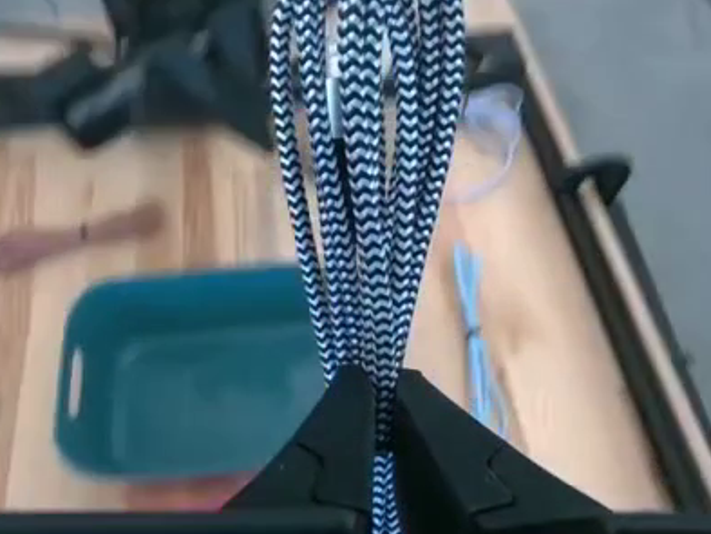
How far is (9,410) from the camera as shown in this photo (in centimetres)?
43.8

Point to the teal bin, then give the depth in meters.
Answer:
(189, 390), 0.454 meters

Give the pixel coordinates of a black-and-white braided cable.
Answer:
(360, 162)

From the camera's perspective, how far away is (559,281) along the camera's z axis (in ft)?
1.732

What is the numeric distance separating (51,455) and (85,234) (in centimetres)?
19.7

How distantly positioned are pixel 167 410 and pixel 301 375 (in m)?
0.107

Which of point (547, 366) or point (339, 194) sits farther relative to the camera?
point (547, 366)

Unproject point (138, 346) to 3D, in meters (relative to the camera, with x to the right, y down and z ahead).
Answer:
(-0.175, 0.064, 0.463)

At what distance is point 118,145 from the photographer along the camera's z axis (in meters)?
0.581

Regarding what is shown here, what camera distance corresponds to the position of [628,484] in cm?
44.0

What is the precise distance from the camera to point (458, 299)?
513 mm

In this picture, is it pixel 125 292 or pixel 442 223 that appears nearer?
pixel 125 292

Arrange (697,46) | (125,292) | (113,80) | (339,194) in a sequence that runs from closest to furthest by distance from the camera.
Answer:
1. (339,194)
2. (113,80)
3. (125,292)
4. (697,46)

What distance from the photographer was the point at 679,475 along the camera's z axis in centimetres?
43.4

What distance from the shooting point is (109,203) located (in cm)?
54.4

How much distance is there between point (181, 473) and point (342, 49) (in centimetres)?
36.2

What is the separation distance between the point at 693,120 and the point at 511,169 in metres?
1.505

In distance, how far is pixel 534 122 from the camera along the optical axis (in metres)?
0.610

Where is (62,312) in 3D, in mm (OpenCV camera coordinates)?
(-248, 38, 484)
